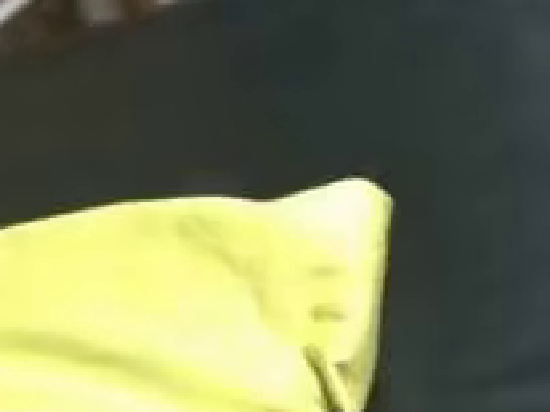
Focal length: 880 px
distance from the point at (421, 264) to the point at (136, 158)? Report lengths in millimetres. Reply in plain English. Straight line: 205 mm.
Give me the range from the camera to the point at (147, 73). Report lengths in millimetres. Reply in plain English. Looks like 541 mm.
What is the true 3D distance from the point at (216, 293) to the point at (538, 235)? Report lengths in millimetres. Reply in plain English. Around 106 mm, point to point.
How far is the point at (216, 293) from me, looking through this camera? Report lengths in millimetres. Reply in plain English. That's 294 mm.
